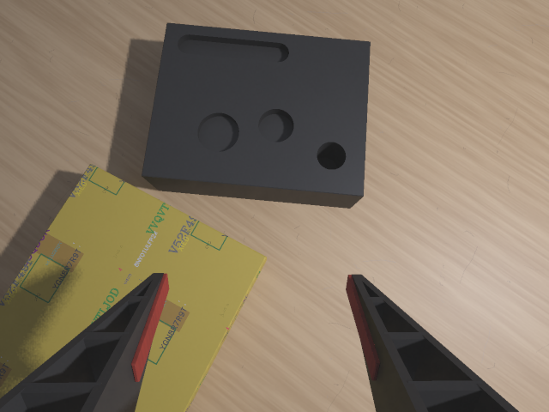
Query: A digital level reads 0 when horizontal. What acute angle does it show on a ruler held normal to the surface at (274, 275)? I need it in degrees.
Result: 90
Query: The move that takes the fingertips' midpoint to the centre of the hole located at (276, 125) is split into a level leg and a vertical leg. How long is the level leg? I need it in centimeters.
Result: 10
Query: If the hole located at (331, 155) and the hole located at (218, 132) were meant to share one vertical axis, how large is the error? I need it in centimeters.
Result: 8
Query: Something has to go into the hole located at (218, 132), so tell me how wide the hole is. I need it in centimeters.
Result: 3
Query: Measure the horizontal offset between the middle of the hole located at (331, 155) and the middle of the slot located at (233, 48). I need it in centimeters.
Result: 10
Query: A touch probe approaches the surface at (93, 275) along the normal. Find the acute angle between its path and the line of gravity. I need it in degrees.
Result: 0
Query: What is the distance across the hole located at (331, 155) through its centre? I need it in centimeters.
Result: 2
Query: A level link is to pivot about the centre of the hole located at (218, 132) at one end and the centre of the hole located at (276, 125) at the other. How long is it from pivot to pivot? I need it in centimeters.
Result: 4
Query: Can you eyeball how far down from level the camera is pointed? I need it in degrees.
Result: 79
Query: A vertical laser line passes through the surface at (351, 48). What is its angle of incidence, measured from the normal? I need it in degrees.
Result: 0
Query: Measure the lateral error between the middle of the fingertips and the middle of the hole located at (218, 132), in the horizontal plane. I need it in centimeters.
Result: 10
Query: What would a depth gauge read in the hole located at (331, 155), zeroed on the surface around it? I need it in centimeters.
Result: 3
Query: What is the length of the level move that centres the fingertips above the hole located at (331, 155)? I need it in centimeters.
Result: 9
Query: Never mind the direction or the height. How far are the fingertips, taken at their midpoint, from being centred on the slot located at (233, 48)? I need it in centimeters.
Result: 16
